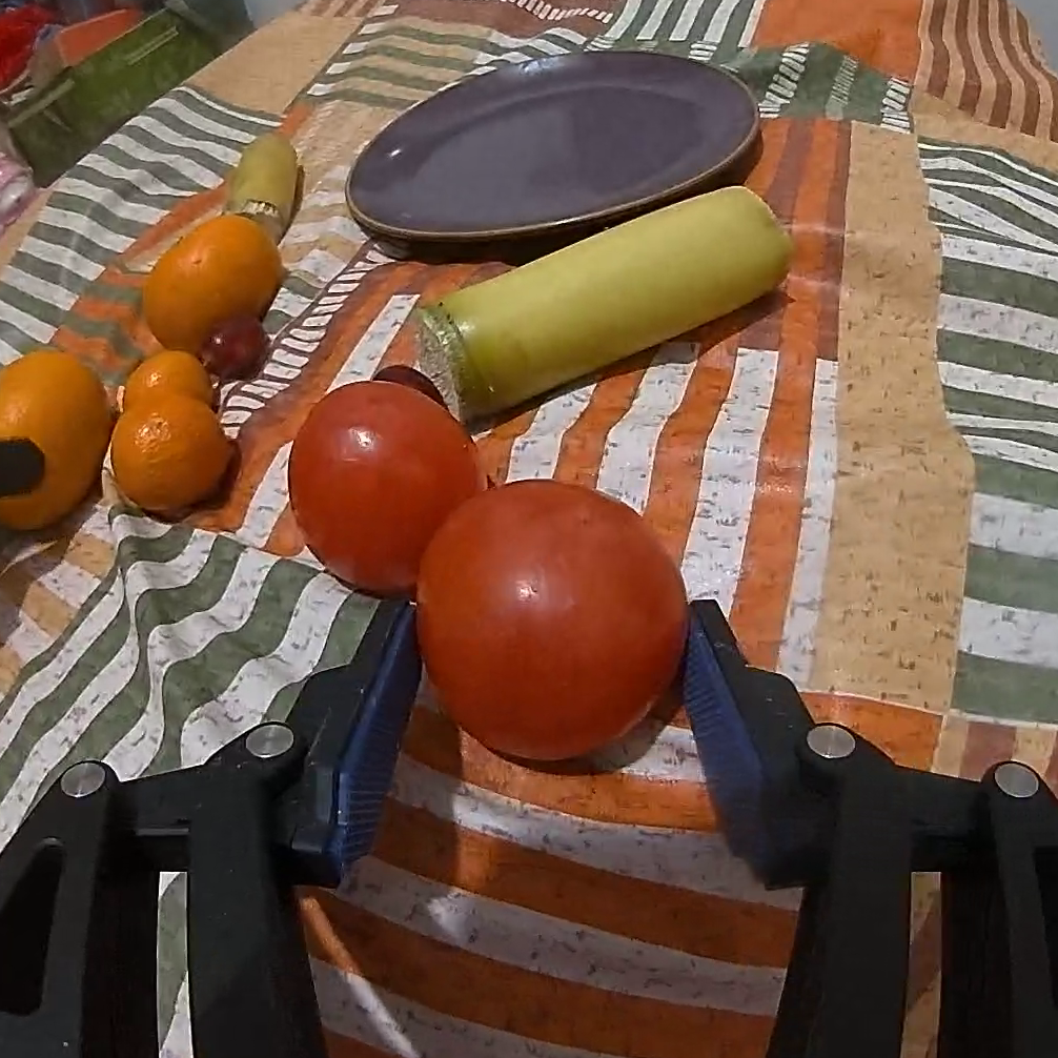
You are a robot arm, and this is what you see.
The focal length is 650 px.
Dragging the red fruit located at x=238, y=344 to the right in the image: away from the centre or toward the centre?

Toward the centre.

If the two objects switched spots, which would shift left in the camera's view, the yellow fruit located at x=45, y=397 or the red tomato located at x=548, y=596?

The red tomato.

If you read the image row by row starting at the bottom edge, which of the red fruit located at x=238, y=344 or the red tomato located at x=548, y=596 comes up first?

The red tomato.

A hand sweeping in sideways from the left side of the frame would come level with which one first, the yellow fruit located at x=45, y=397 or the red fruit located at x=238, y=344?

The yellow fruit.

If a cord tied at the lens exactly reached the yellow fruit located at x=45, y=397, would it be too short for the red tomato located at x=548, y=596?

No.

